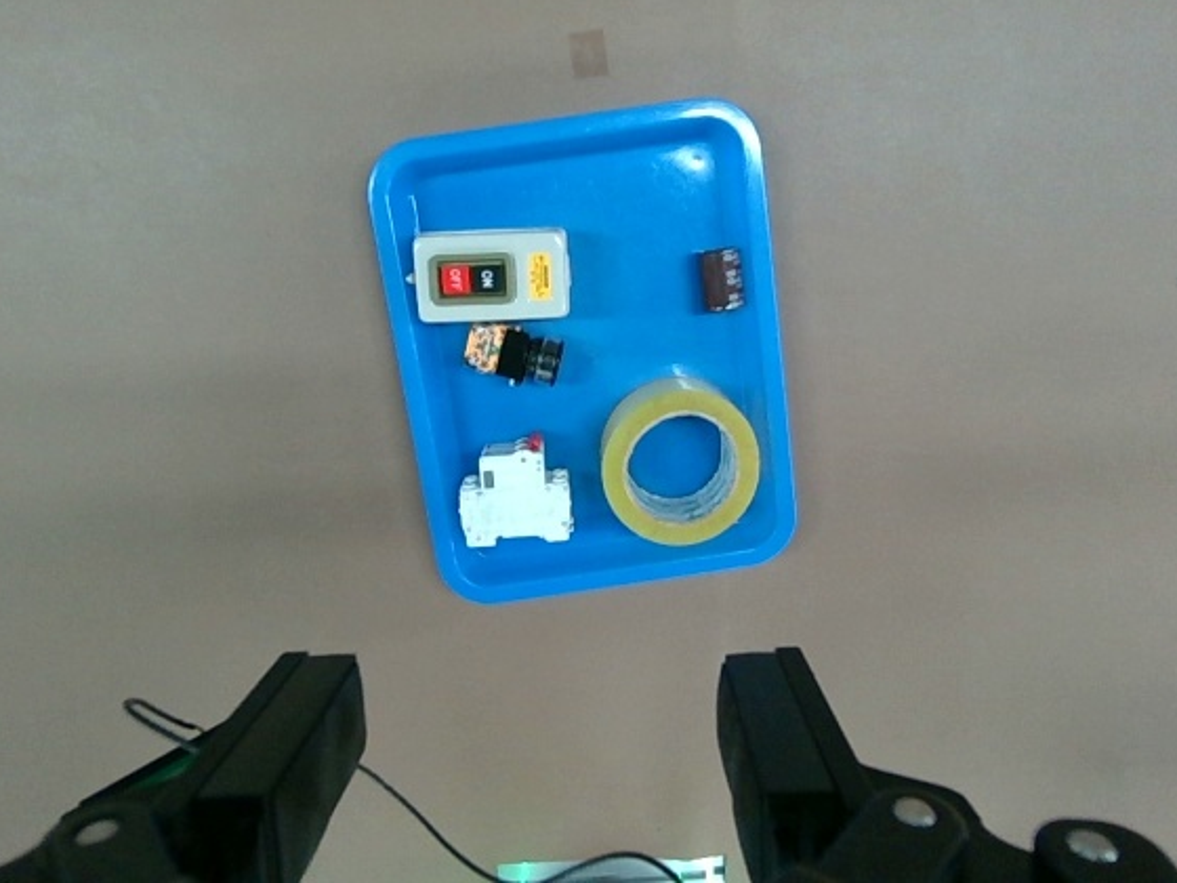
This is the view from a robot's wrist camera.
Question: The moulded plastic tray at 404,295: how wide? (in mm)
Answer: 266 millimetres.

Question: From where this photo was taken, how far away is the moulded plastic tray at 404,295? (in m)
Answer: 0.549 metres.

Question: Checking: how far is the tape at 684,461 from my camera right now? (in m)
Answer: 0.616 metres.

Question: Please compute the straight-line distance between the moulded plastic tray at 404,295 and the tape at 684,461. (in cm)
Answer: 23.8 centimetres.

